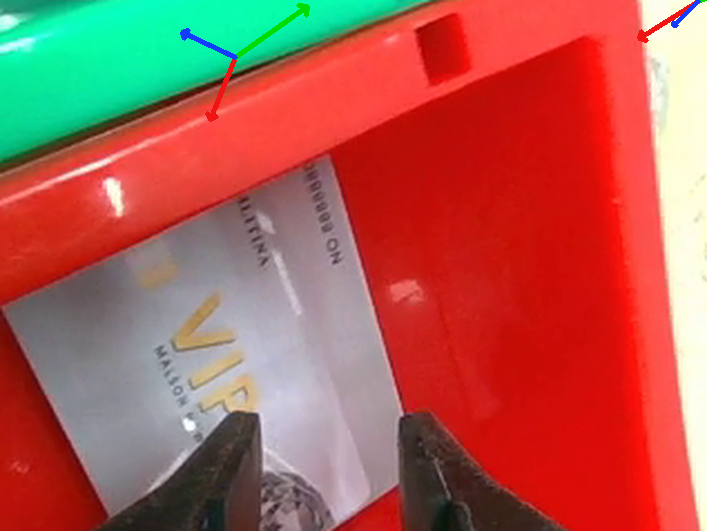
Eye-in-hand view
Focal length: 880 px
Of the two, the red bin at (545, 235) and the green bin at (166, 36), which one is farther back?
the red bin
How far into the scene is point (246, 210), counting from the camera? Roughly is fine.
17 cm
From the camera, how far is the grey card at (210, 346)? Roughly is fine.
17 cm
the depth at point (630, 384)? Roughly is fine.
14 cm
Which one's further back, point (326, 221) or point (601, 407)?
point (326, 221)
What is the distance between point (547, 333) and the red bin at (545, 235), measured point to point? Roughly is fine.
2 cm
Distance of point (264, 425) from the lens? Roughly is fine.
18 cm
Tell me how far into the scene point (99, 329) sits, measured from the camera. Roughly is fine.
16 cm
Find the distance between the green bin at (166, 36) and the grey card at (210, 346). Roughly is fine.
9 cm
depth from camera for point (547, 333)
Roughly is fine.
15 cm
